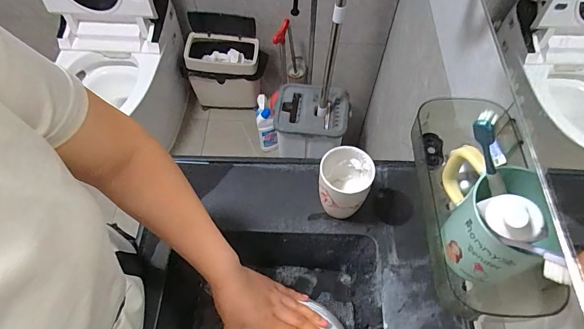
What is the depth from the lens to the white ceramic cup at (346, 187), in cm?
52.5
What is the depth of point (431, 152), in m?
0.425
